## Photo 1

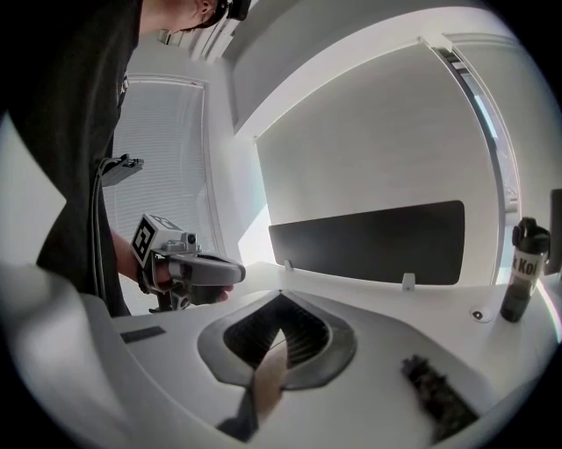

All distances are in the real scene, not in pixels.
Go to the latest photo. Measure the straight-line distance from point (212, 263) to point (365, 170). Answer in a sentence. The distance is about 63.2 cm.
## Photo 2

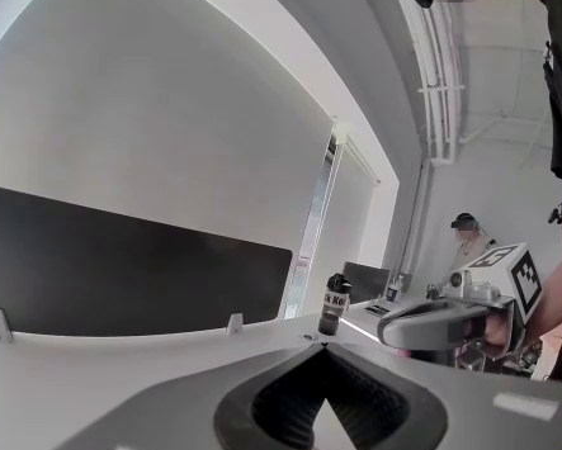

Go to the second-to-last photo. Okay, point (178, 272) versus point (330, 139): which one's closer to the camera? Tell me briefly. Point (178, 272), I think.
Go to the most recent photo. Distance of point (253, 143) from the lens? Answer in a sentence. It's about 69.4 cm away.
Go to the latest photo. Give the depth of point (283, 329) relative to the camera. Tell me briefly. 56.3 cm or so.
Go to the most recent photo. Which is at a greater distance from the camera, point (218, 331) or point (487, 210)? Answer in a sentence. Point (487, 210) sits farther back.
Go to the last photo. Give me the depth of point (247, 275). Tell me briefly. Somewhere near 49.8 cm.
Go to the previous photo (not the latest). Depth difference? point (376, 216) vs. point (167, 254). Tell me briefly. Something like 19.7 cm.
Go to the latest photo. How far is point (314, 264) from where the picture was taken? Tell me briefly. Looks like 108.9 cm.
